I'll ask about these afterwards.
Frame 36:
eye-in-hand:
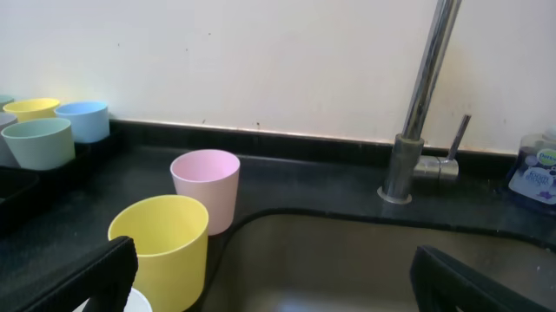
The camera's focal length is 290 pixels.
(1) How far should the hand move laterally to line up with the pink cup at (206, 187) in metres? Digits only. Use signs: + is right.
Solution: -0.074
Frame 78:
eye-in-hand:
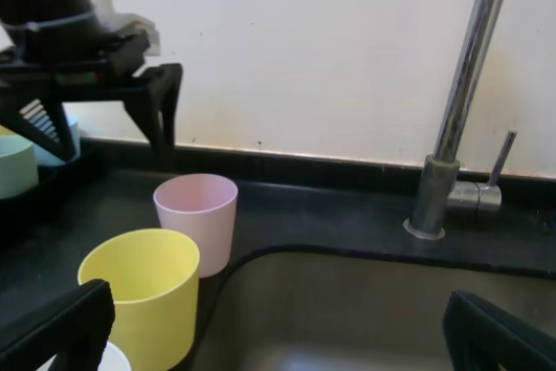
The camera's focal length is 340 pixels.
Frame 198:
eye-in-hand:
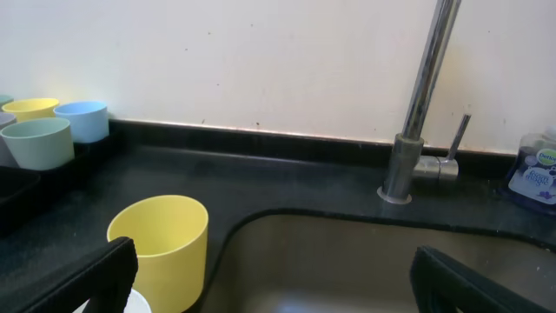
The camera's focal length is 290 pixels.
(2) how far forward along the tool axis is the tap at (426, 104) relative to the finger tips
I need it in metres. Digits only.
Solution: 0.264
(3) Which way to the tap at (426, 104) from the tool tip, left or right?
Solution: right
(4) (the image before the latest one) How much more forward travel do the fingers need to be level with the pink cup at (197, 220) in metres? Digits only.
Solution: 0.164
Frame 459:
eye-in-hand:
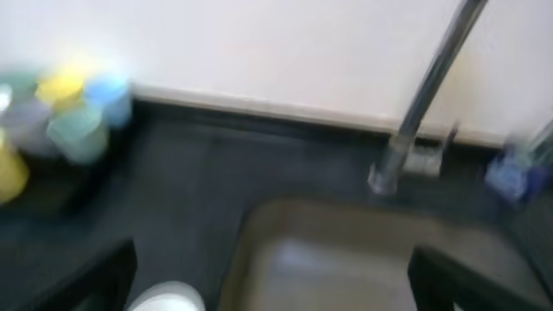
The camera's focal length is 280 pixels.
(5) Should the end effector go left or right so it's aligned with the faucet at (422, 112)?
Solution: right
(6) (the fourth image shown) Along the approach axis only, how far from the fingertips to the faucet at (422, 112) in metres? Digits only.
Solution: 0.286
